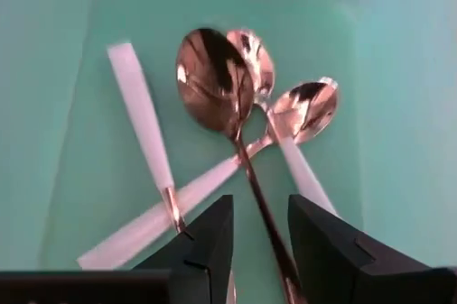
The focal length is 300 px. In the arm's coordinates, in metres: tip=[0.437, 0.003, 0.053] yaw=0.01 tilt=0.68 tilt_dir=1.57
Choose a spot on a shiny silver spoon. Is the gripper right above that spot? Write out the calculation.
Shiny silver spoon: at (214, 76)
Spot straight below the gripper: (258, 225)
Gap right in the image: about -0.023 m
Gap up in the image: about 0.072 m
Image right, in the arm's axes = (cos(yaw), sin(yaw)) = (cos(0.01), sin(0.01)) = (1.000, 0.010)
Image up, in the arm's axes = (-sin(yaw), cos(yaw)) = (-0.010, 1.000)
Move = gap right * image right + gap up * image up = -0.023 * (1.000, 0.010) + 0.072 * (-0.010, 1.000) = (-0.024, 0.072) m
Goal = tip + move = (0.437, 0.003) + (-0.024, 0.072) = (0.413, 0.075) m
Distance to move = sqrt((-0.024)^2 + 0.072^2) = 0.076 m
Lined up (within 0.02 m)? 0.076 >= 0.02, so no
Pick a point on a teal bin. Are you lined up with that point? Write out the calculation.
Teal bin: at (53, 184)
Spot straight below the gripper: (258, 225)
Gap right in the image: about -0.109 m
Gap up in the image: about 0.020 m
Image right, in the arm's axes = (cos(yaw), sin(yaw)) = (cos(0.01), sin(0.01)) = (1.000, 0.010)
Image up, in the arm's axes = (-sin(yaw), cos(yaw)) = (-0.010, 1.000)
Move = gap right * image right + gap up * image up = -0.109 * (1.000, 0.010) + 0.020 * (-0.010, 1.000) = (-0.109, 0.019) m
Goal = tip + move = (0.437, 0.003) + (-0.109, 0.019) = (0.328, 0.022) m
Distance to move = sqrt((-0.109)^2 + 0.019^2) = 0.111 m
Lined up (within 0.02 m)? 0.111 >= 0.02, so no
